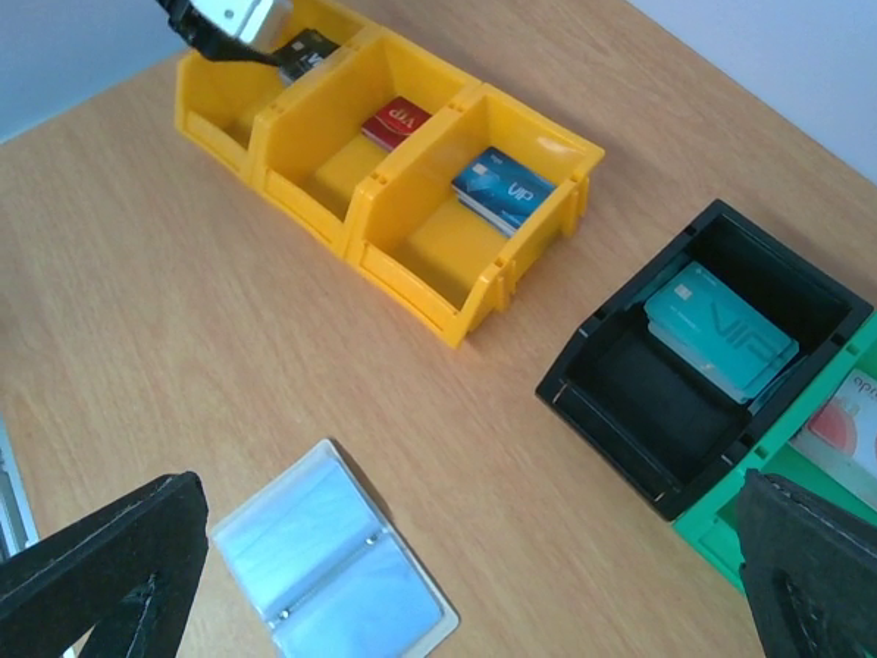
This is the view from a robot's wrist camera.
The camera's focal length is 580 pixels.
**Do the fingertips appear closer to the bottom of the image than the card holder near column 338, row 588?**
No

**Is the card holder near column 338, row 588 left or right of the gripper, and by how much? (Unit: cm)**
8.7 centimeters left

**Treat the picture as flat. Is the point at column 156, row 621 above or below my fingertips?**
Below

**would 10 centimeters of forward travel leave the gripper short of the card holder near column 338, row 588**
Yes

